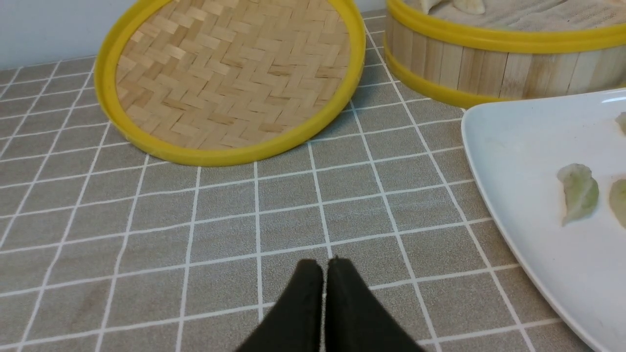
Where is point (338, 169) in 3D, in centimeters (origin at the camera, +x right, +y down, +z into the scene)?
(1.9, -1.0, 36.1)

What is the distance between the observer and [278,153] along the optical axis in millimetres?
382

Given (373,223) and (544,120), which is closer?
(373,223)

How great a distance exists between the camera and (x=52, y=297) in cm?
29.1

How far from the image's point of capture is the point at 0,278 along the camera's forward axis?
0.31 m

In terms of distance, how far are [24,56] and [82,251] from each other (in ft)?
1.28

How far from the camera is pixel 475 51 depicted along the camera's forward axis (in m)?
0.37

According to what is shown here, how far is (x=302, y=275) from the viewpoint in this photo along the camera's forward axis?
0.336 ft

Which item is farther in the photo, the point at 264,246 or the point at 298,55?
the point at 298,55

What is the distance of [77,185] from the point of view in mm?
377

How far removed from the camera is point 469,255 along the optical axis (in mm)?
285

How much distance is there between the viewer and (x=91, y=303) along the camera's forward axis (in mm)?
284

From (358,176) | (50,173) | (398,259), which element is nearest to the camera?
(398,259)

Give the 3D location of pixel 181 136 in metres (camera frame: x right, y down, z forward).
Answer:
(-0.121, -0.041, 0.403)

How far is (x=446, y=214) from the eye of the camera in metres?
0.31

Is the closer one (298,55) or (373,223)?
(373,223)

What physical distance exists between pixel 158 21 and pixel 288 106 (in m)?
0.19

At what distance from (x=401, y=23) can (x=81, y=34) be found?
1.342ft

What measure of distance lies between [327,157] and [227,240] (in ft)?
0.37

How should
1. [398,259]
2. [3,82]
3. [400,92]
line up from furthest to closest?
[3,82] → [400,92] → [398,259]

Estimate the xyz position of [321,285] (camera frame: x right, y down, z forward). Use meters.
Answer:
(0.001, 0.023, 0.099)

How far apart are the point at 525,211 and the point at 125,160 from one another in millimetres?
330

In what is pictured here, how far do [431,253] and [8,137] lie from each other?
0.42 metres
